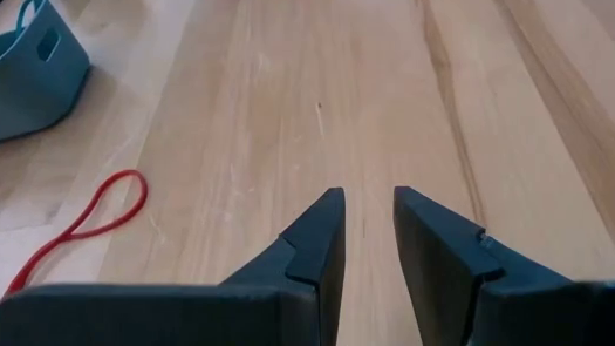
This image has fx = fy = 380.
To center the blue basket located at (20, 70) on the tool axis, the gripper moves 215 mm left and 16 mm up.
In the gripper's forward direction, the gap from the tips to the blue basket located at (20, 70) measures 150 mm.
